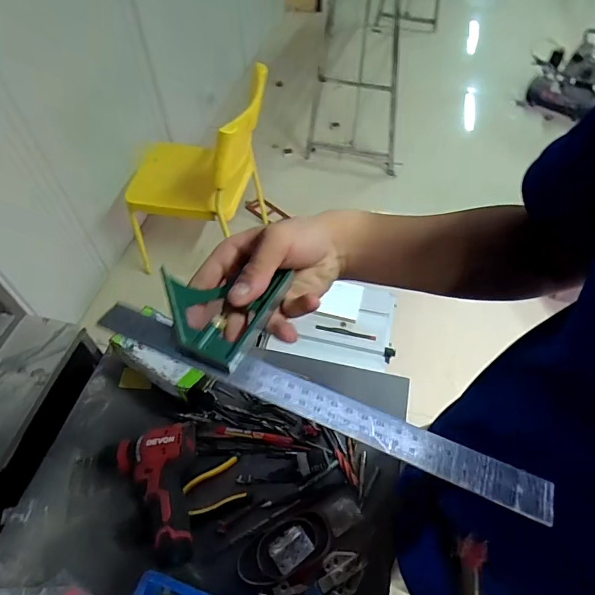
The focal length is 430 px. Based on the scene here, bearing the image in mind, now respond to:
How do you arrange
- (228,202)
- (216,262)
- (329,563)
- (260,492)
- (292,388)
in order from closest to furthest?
(292,388), (216,262), (329,563), (260,492), (228,202)

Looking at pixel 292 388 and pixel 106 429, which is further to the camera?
pixel 106 429

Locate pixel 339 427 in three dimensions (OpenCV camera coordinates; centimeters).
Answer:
(2.6, 8.0, 26.3)

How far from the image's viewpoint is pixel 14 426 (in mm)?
640

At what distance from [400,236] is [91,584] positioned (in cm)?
62.7

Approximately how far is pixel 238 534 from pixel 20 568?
1.008ft

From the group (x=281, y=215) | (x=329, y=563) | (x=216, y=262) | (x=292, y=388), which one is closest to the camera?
(x=292, y=388)

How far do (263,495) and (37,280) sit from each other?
57.01 inches

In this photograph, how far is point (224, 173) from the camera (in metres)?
1.360

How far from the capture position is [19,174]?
1.419 m

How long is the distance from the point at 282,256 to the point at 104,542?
0.569m

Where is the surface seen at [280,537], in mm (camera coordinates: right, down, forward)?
(-24, 344, 613)

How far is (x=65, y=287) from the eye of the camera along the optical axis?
1.735 m

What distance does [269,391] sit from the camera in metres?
0.274

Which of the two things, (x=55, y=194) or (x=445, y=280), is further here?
(x=55, y=194)

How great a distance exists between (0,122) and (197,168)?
68.7 centimetres

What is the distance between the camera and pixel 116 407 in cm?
74.8

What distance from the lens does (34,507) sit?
644 mm

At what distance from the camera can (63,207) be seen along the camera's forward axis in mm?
1569

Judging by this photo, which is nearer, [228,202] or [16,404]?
[16,404]

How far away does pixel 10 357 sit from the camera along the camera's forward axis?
68.5 cm

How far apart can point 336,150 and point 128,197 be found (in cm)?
115.8

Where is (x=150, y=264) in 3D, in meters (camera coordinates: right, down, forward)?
(-0.636, -0.142, 1.849)
